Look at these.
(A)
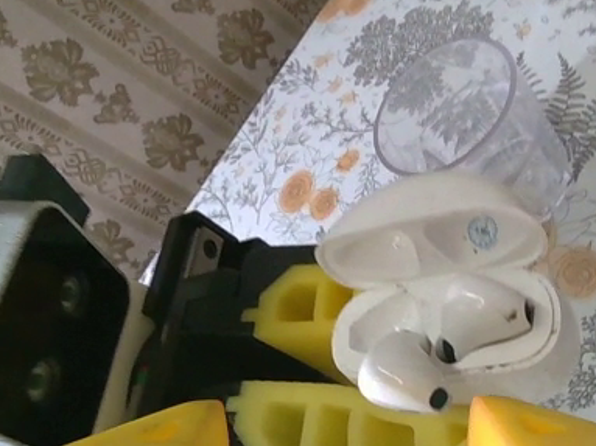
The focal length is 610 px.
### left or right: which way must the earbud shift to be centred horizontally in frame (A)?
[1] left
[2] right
1

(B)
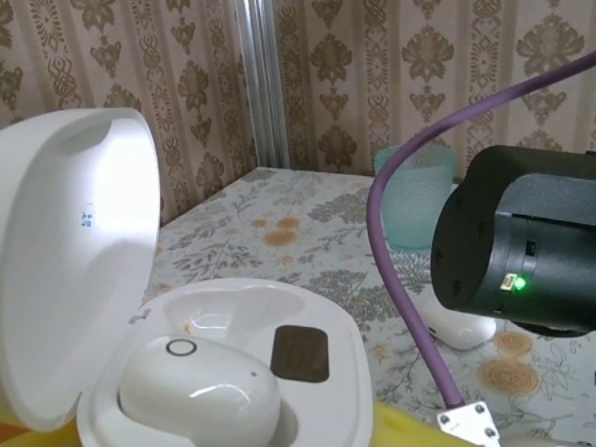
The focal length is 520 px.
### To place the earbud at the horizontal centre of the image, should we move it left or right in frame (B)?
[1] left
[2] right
2

